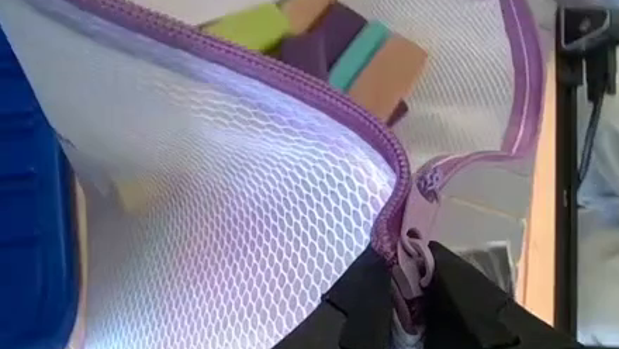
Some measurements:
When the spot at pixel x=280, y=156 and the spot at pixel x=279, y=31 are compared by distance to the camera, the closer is the spot at pixel x=280, y=156.
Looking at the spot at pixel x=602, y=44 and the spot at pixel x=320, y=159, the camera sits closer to the spot at pixel x=320, y=159.
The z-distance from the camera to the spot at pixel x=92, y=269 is 247 millimetres.
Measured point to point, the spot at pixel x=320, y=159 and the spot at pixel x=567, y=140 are 275 millimetres apart.
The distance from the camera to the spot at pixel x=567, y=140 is 346 millimetres.
